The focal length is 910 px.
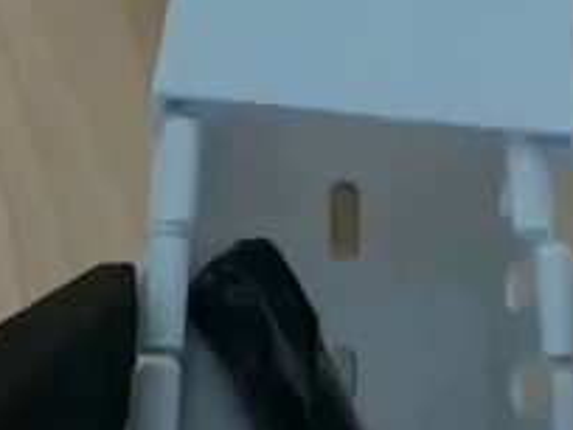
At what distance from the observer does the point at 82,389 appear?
0.09m

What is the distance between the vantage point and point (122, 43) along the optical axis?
0.16 m

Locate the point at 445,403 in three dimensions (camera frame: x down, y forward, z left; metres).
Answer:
(0.028, 0.138, -0.024)

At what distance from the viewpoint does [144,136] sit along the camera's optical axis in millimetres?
156

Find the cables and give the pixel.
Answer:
[296,406]

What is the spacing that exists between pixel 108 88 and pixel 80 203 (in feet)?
0.07

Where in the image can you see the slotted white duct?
(358, 338)

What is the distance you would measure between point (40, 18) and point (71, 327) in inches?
3.56

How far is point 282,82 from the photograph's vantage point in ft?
0.33

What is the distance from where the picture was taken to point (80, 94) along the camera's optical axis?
158 millimetres

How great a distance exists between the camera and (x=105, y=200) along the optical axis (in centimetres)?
15.2

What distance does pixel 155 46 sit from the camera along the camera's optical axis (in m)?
0.16

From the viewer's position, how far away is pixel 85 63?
15.9 cm

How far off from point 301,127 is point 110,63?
6.5 cm

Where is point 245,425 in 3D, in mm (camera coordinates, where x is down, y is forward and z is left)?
(26, 118, 5)
